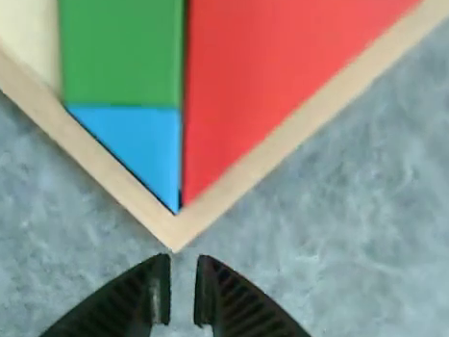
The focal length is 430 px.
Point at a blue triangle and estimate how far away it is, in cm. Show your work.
Pixel: (141, 137)
Edge pixels: (120, 160), (171, 107)
Apparent span = √((171 − 120)² + (160 − 107)²) = 74 px
Real span ≈ 2.3 cm
Depth = focal length × real span / apparent span = 430 × 2.3 / 74 = 13.4 cm
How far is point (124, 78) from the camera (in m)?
0.127
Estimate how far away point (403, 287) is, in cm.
16.1
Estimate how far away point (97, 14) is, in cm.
12.2
